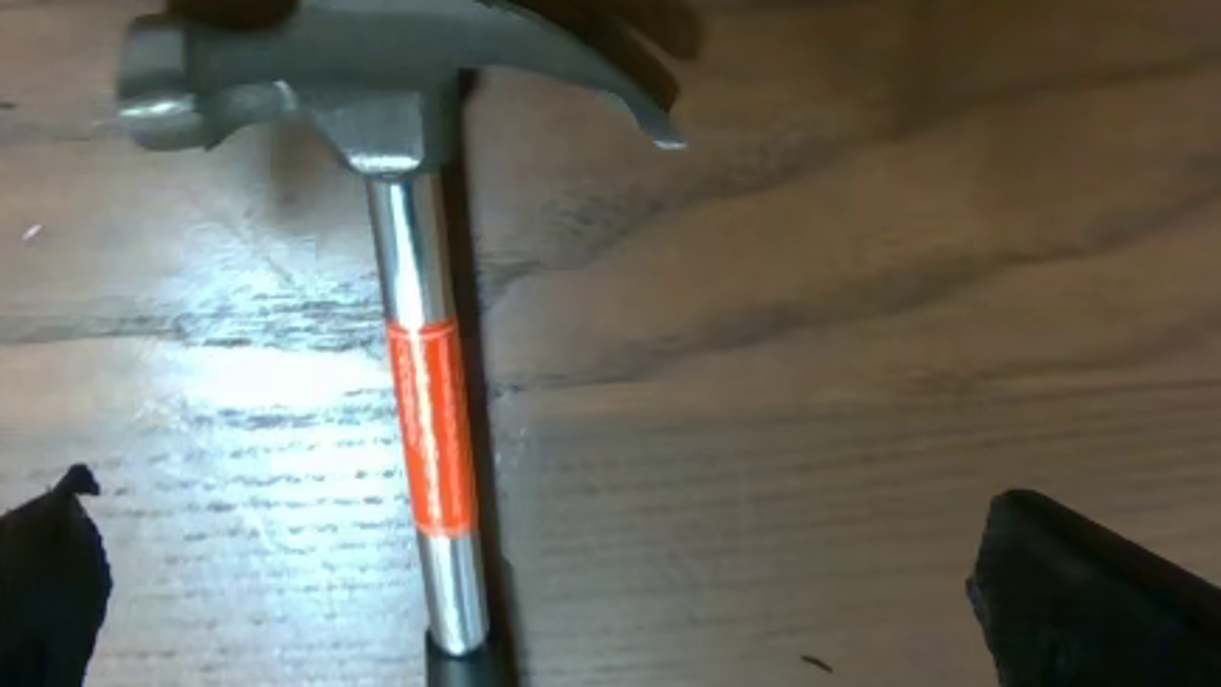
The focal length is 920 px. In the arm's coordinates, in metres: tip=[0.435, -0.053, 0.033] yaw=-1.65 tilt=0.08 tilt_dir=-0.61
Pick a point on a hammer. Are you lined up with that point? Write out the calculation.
Hammer: at (350, 68)
Spot straight below the gripper: (519, 362)
Gap right in the image ≈ -0.020 m
Gap up in the image ≈ 0.047 m
Image right, in the arm's axes = (cos(yaw), sin(yaw)) = (cos(-1.65), sin(-1.65)) = (-0.079, -0.997)
Image up, in the arm's axes = (-sin(yaw), cos(yaw)) = (0.997, -0.079)
Move = gap right · image right + gap up · image up = -0.020 · (-0.079, -0.997) + 0.047 · (0.997, -0.079) = (0.048, 0.016) m
Goal = tip + move = (0.435, -0.053) + (0.048, 0.016) = (0.483, -0.037) m
Distance to move = √(0.048² + 0.016²) = 0.051 m
Lined up (within 0.02 m)? 0.051 ≥ 0.02, so no
